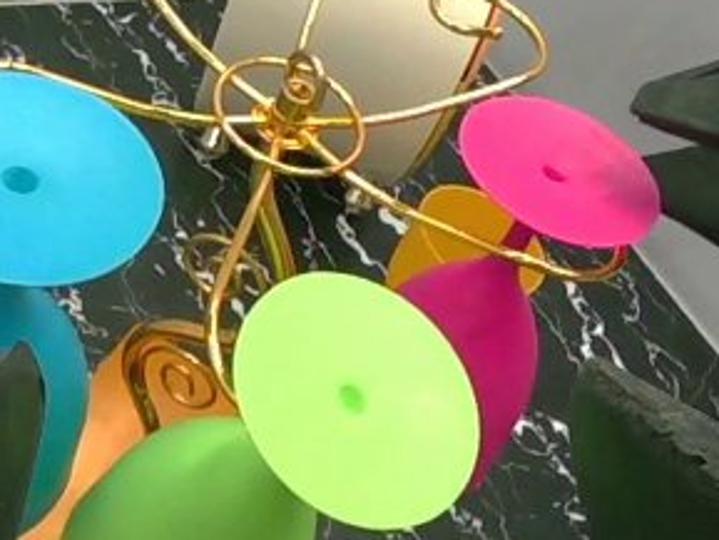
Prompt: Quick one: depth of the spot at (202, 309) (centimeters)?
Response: 67.9 cm

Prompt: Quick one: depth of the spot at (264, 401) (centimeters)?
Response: 25.0 cm

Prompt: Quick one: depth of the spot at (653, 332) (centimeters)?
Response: 85.6 cm

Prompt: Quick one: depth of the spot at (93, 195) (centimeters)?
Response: 25.8 cm

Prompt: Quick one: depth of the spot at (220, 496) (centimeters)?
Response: 30.6 cm

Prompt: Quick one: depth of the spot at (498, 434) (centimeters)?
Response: 41.6 cm

